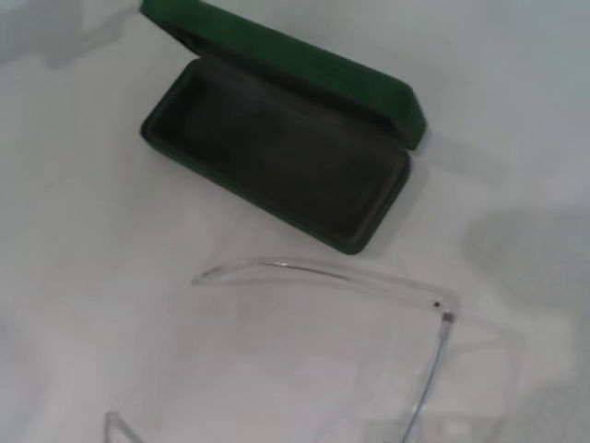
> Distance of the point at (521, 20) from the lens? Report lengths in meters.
0.358 m
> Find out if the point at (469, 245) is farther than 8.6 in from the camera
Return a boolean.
true
